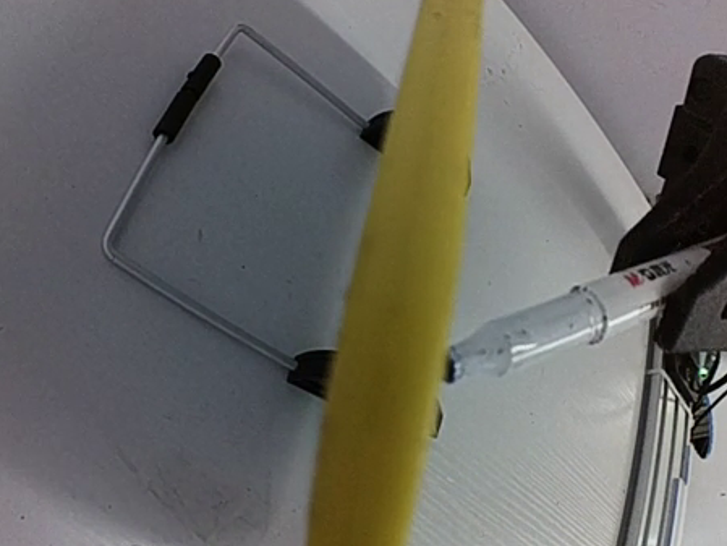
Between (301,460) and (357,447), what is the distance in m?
0.203

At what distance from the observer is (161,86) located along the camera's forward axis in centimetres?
24.9

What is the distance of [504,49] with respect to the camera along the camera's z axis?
1.655 ft

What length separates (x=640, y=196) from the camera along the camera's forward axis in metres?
0.622

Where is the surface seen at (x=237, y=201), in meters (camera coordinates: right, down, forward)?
(-0.060, -0.034, 0.257)

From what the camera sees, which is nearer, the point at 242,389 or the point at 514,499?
the point at 242,389

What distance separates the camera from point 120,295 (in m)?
0.207

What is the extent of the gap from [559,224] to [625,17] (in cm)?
29.4

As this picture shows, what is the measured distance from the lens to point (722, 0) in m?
0.469

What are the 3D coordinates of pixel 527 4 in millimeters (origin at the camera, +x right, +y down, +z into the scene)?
(193, -316, 579)

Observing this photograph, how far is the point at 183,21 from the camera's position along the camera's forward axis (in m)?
0.270

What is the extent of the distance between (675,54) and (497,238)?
1.248ft

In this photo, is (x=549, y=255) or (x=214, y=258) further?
(x=549, y=255)

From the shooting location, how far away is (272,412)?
0.764ft

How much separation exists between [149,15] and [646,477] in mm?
494

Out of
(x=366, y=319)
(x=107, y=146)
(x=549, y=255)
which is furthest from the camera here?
(x=549, y=255)

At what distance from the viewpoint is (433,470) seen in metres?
0.276

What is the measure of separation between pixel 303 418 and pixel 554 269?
0.861 feet

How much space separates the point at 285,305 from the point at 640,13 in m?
0.538

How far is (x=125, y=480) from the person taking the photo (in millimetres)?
183

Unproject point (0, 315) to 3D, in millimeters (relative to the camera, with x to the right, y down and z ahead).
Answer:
(-134, 15, 173)

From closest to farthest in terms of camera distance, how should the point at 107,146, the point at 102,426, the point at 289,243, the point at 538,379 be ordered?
the point at 102,426 < the point at 107,146 < the point at 289,243 < the point at 538,379

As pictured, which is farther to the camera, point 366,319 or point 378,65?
point 378,65
